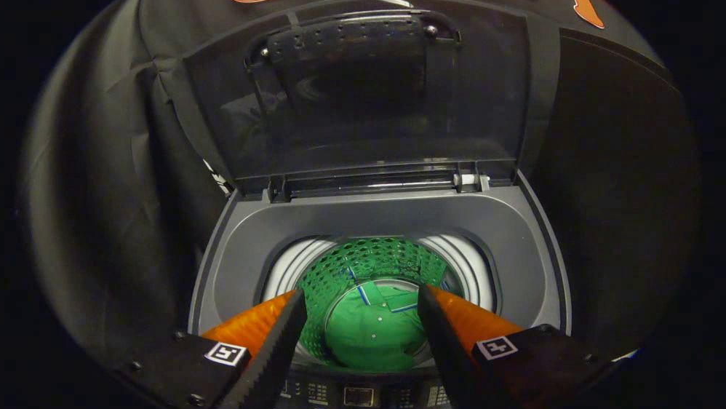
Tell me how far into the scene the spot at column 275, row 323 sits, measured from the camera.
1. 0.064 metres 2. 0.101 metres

2.

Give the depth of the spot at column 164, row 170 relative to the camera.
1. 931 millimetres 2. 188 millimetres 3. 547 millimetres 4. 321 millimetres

4.

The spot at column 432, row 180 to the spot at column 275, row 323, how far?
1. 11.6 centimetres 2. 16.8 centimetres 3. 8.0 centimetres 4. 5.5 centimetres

2.

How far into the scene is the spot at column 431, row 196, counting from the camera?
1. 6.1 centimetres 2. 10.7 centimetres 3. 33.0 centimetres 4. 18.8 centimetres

4.

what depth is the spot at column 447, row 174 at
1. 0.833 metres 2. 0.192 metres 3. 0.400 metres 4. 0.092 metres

2.

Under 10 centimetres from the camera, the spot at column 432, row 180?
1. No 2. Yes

1.

